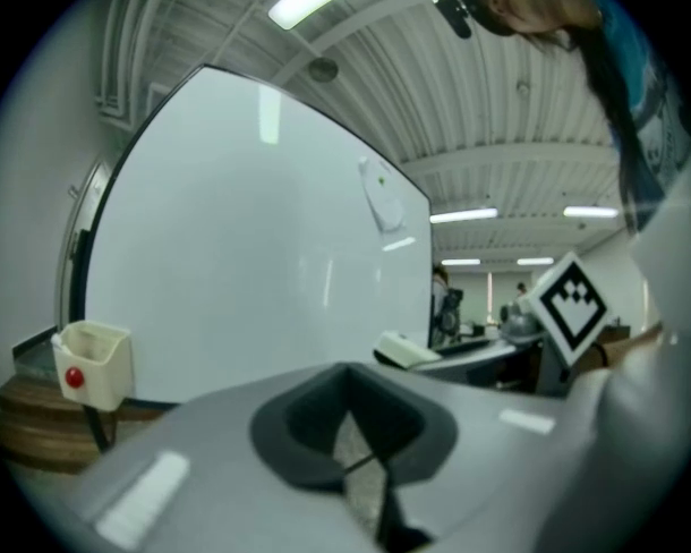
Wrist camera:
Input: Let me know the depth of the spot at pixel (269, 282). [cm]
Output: Somewhere near 36.3 cm.
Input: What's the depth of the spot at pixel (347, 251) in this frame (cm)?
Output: About 50.7 cm.
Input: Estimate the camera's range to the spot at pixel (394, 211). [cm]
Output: Its depth is about 67.6 cm.
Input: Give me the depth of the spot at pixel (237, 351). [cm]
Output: The spot at pixel (237, 351) sits about 30.8 cm away.
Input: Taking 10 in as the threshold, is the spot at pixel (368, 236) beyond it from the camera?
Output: yes
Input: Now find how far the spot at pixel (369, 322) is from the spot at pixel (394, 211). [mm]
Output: Somewhere around 462 mm.
